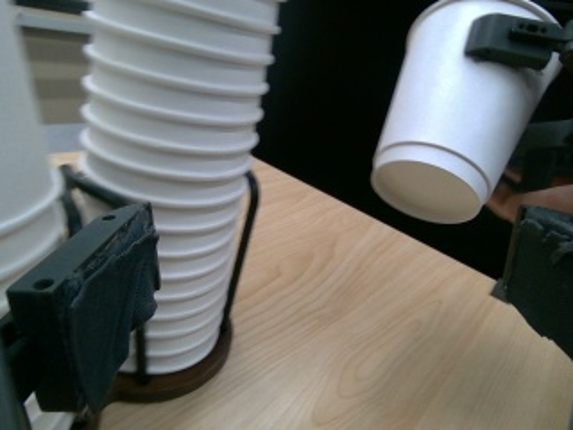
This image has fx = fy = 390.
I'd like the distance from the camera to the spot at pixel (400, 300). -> 37.2 centimeters
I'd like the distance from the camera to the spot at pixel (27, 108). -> 12.8 centimeters
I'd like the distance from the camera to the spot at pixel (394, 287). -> 38.8 centimeters
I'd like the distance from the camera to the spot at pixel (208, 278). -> 22.0 centimeters
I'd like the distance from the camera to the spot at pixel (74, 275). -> 6.5 centimeters
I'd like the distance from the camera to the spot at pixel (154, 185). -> 17.8 centimeters
